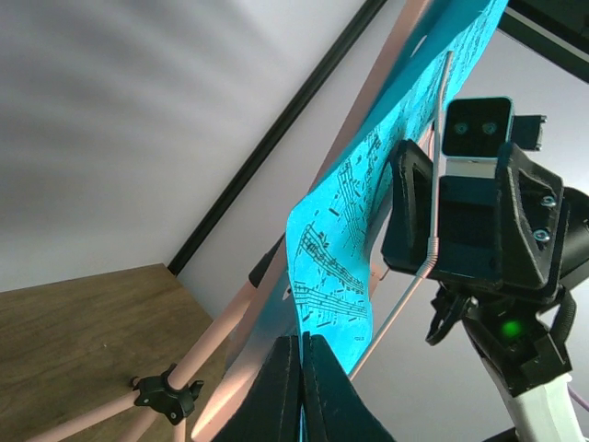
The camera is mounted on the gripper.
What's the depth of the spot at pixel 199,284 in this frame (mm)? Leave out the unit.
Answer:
1030
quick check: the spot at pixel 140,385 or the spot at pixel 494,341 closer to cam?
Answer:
spot at pixel 494,341
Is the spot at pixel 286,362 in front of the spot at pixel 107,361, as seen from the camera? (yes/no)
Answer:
Yes.
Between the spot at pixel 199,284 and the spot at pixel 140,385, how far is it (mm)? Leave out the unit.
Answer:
683
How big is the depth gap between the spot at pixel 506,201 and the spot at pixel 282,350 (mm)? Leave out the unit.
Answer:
82
